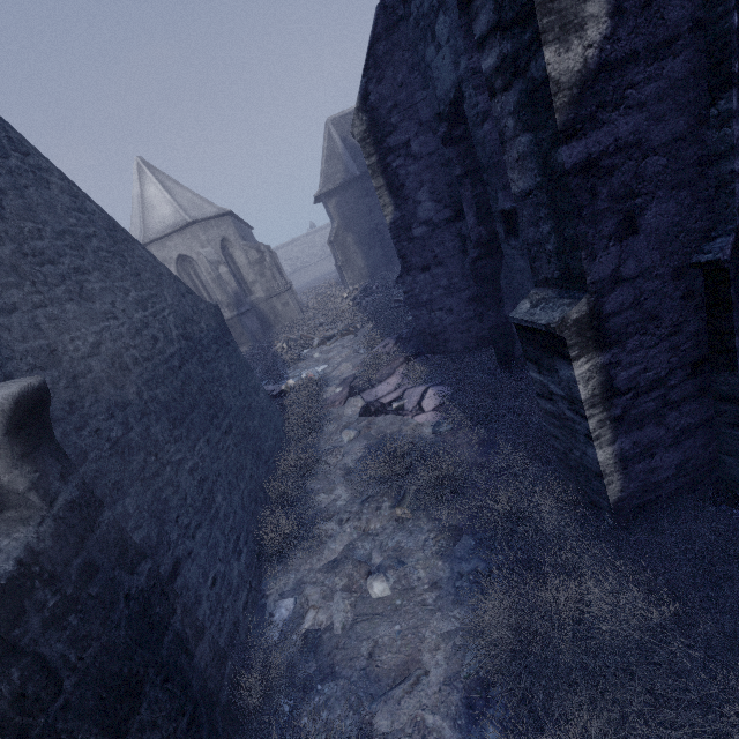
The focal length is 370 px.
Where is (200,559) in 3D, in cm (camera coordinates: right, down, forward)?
(-171, 192, 374)

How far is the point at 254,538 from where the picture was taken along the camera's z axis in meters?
4.90

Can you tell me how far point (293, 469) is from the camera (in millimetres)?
6289

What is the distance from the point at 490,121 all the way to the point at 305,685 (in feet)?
21.4

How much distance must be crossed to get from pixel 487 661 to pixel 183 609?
2.41m

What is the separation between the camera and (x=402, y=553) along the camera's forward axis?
4.09 meters

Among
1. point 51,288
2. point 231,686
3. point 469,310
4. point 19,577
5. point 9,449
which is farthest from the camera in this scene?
point 469,310

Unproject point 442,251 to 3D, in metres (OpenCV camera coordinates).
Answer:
(1.38, -2.23, 6.97)

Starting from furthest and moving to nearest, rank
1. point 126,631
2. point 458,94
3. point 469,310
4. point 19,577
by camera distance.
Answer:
point 469,310 → point 458,94 → point 126,631 → point 19,577

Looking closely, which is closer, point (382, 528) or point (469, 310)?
point (382, 528)

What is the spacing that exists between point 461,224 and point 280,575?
618 centimetres

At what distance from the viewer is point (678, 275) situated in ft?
8.32

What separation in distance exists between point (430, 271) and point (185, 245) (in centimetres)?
1777

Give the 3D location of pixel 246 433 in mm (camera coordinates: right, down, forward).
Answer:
(-2040, 1063, 6129)

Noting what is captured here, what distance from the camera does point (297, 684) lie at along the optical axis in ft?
10.5

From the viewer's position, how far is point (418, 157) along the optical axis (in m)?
6.37

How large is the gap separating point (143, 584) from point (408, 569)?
2.43 metres

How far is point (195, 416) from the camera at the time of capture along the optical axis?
15.9 feet

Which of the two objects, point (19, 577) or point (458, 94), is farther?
point (458, 94)

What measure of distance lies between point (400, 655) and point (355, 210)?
27401 millimetres

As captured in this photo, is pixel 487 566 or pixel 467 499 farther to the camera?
pixel 467 499

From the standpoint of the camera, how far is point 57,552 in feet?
7.01

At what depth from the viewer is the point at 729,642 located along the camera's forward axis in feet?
6.91
